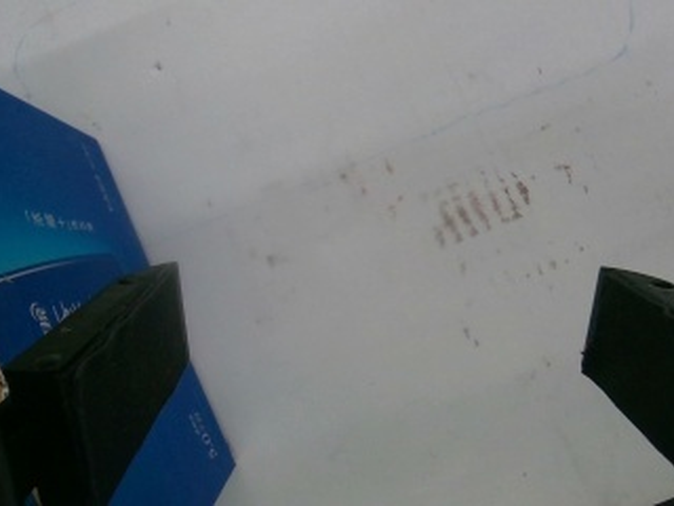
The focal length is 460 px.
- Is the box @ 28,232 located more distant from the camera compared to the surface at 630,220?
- No.
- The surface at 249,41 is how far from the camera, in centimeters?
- The surface at 249,41 sits about 31.6 cm away.
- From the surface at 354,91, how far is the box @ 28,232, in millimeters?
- ~214 mm
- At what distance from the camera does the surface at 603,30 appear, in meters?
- Around 0.316 m.
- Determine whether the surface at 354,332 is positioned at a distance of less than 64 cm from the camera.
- Yes.
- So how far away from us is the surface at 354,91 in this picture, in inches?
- Its depth is about 12.4 in.
